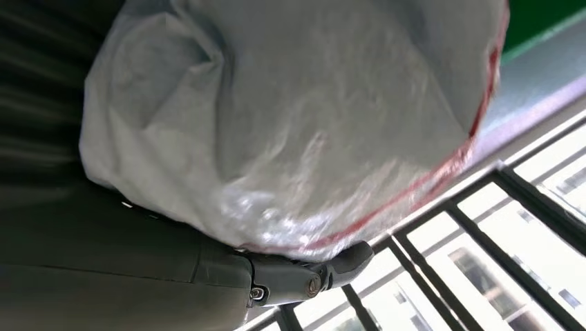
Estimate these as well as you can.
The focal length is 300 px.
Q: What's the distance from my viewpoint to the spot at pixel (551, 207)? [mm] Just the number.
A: 2314
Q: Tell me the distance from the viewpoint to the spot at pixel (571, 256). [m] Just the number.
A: 2.167
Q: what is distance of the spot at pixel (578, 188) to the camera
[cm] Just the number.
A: 232.8
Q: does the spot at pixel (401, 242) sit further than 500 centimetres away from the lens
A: no
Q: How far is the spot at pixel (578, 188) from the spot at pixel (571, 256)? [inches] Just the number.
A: 22.0
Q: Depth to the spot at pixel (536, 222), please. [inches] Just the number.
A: 94.2
